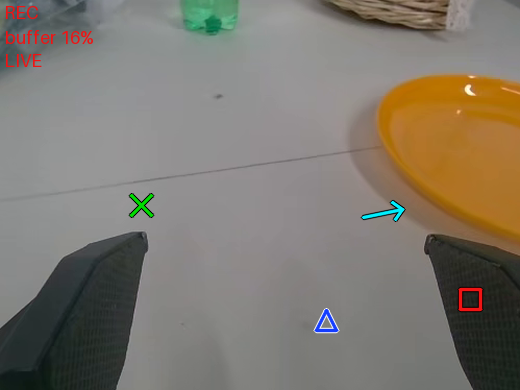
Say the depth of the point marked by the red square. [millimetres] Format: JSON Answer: {"answer_mm": 83}
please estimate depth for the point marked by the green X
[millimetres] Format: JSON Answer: {"answer_mm": 244}
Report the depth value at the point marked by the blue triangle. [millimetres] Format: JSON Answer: {"answer_mm": 189}
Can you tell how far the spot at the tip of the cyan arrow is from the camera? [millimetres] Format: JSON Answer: {"answer_mm": 256}
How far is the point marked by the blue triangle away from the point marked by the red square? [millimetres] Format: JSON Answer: {"answer_mm": 113}
